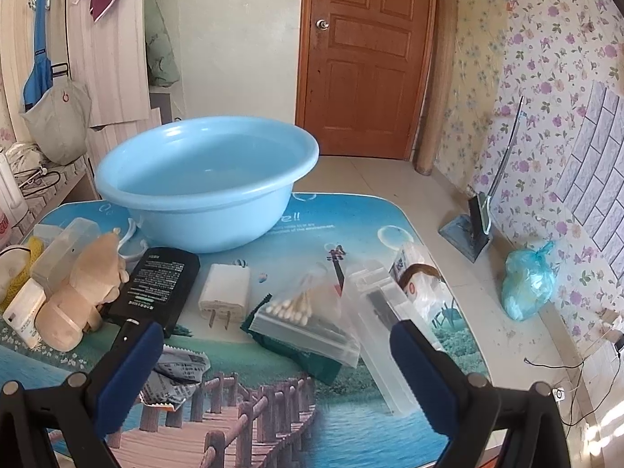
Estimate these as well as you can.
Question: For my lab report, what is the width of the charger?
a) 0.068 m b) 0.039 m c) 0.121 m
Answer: b

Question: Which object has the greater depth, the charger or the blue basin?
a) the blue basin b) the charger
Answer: a

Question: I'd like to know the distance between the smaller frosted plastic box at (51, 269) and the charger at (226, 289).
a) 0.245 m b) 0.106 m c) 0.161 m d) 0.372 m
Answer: c

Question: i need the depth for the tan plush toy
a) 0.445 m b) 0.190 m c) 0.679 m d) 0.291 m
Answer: b

